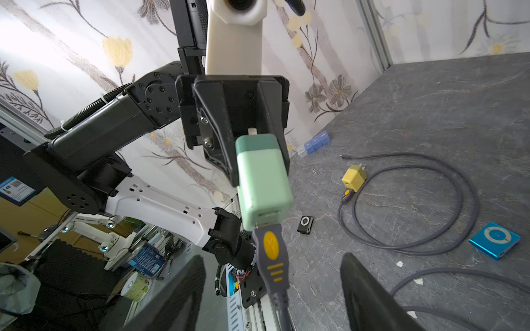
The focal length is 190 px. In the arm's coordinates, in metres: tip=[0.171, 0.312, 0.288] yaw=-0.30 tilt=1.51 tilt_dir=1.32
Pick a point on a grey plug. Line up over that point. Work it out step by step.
Grey plug: at (271, 251)
Going straight down, the gripper lands at: (277, 273)
Error right in the image ≈ 0.001 m
Error up in the image ≈ 0.009 m
Image right, in the arm's axes = (cos(yaw), sin(yaw)) = (cos(-0.30), sin(-0.30)) = (0.955, -0.296)
Image up, in the arm's axes = (-sin(yaw), cos(yaw)) = (0.296, 0.955)
Move = error right × image right + error up × image up = 0.001 × (0.955, -0.296) + 0.009 × (0.296, 0.955) = (0.004, 0.008) m
Goal = tip + move = (0.171, 0.312) + (0.004, 0.008) = (0.175, 0.320) m
Length of the move = √(0.004² + 0.008²) = 0.009 m
Lined up to begin with (within 0.02 m)? 0.009 < 0.02, so yes
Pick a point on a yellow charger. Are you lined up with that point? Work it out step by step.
Yellow charger: at (354, 178)
Going straight down, the gripper lands at: (277, 273)
Error right in the image ≈ 0.060 m
Error up in the image ≈ 0.281 m
Image right, in the arm's axes = (cos(yaw), sin(yaw)) = (cos(-0.30), sin(-0.30)) = (0.955, -0.296)
Image up, in the arm's axes = (-sin(yaw), cos(yaw)) = (0.296, 0.955)
Move = error right × image right + error up × image up = 0.060 × (0.955, -0.296) + 0.281 × (0.296, 0.955) = (0.140, 0.251) m
Goal = tip + move = (0.171, 0.312) + (0.140, 0.251) = (0.311, 0.563) m
Length of the move = √(0.140² + 0.251²) = 0.287 m
Lined up (within 0.02 m)? 0.287 ≥ 0.02, so no
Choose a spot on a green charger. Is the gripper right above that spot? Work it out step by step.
Green charger: at (262, 184)
Going straight down, the gripper lands at: (277, 273)
Error right in the image ≈ 0.014 m, ignoring height (the point only appears left of the landing spot because of the viewpoint)
Error up in the image ≈ 0.025 m
Image right, in the arm's axes = (cos(yaw), sin(yaw)) = (cos(-0.30), sin(-0.30)) = (0.955, -0.296)
Image up, in the arm's axes = (-sin(yaw), cos(yaw)) = (0.296, 0.955)
Move = error right × image right + error up × image up = 0.014 × (0.955, -0.296) + 0.025 × (0.296, 0.955) = (0.021, 0.020) m
Goal = tip + move = (0.171, 0.312) + (0.021, 0.020) = (0.192, 0.332) m
Length of the move = √(0.021² + 0.020²) = 0.029 m
Lined up (within 0.02 m)? 0.029 ≥ 0.02, so no
